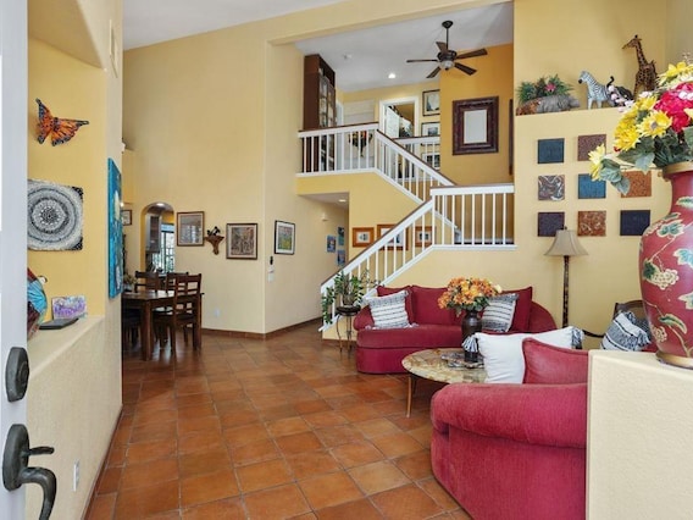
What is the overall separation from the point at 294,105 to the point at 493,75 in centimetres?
372

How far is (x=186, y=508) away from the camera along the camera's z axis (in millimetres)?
2138

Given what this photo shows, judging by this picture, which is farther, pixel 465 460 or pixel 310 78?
pixel 310 78

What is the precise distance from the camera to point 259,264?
6.46 meters

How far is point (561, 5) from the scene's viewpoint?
5.34 m

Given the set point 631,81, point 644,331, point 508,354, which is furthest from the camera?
point 631,81

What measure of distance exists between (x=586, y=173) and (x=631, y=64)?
1.79 meters

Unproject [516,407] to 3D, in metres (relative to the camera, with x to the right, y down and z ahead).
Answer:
(0.71, 0.61, 1.66)

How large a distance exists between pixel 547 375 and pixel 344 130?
592 cm

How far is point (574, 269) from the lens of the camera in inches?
189

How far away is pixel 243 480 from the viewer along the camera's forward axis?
2.40m

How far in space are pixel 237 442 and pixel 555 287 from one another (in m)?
4.03

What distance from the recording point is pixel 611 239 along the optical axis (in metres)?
4.65

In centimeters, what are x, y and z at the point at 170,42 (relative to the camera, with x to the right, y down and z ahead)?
(-301, -373, 710)

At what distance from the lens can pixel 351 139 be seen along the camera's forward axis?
7299 mm

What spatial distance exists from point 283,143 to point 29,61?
15.6 ft

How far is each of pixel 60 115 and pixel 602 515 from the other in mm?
3207

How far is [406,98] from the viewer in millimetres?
9501

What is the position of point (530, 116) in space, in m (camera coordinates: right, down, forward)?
(2.30, -1.79, 4.98)

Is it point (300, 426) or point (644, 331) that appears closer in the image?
point (644, 331)

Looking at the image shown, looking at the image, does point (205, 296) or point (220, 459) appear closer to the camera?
point (220, 459)

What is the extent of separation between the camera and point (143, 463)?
261 cm

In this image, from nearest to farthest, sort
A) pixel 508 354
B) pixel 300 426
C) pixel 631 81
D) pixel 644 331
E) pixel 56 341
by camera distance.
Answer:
pixel 56 341, pixel 508 354, pixel 644 331, pixel 300 426, pixel 631 81
